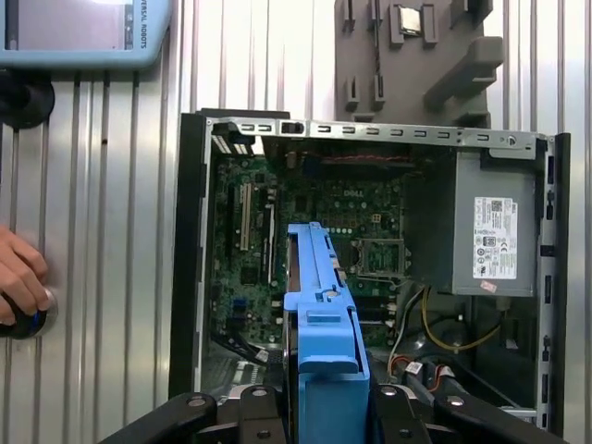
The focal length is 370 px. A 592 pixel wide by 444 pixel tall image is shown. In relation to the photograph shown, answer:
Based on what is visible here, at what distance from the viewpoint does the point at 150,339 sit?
496 millimetres

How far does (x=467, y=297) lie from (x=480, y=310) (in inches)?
0.97

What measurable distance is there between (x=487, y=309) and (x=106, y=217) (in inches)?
20.32

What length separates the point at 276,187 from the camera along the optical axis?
485 millimetres

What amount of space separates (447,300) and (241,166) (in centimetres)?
33.1

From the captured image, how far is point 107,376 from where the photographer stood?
49.3cm

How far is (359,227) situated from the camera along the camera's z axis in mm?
486

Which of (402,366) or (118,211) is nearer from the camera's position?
(402,366)

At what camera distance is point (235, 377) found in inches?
15.82

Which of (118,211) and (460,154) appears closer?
(460,154)

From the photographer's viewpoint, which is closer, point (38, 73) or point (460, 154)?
point (460, 154)

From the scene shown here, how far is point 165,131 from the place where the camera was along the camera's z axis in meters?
0.504

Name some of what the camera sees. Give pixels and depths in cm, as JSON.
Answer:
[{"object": "grey power-supply box", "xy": [489, 231], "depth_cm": 34.8}, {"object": "motherboard", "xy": [316, 199], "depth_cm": 48.7}, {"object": "disk", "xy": [324, 314], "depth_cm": 12.2}]

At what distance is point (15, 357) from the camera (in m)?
0.489

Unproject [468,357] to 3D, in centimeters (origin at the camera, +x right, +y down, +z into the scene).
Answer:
(22.9, 17.2, 47.6)

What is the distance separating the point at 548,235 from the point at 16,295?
1.897 ft

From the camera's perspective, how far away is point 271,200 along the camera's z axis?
428 mm

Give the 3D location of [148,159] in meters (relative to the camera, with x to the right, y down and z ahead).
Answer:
(-0.200, -0.092, 0.503)
